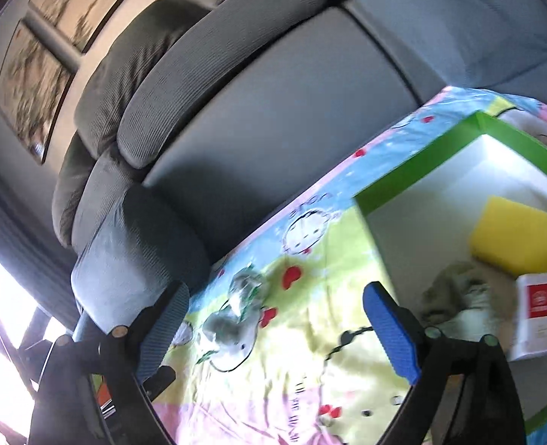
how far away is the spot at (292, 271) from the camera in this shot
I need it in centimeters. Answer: 34.3 centimeters
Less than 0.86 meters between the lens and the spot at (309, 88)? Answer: yes
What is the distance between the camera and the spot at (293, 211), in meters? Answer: 0.467 meters
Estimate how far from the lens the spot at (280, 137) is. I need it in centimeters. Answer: 50.9 centimeters
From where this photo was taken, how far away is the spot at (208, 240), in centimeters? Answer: 65.1 centimeters
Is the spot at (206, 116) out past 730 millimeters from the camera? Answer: no
